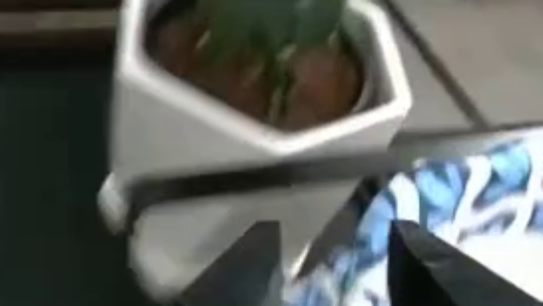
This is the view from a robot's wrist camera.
Question: Where along the depth axis is point <468, 113>, counting from the camera?
A) 74.4 in
B) 35.1 in
Answer: A)

Question: Where along the depth axis is point <84, 155>, counting from the camera?
A) 28.3 in
B) 51.4 in
C) 15.5 in
Answer: C)

Question: Where along the depth axis is point <460, 71>, counting from the camera?
A) 114.3 in
B) 79.9 in
Answer: B)

Question: Where along the depth axis is point <214, 145>, counting from the camera?
A) 21.4 in
B) 4.5 in
C) 9.8 in
Answer: C)

Question: Where along the depth axis is point <194, 91>, counting from the camera?
A) 21.4 in
B) 9.8 in
C) 46.6 in
D) 4.5 in
Answer: B)

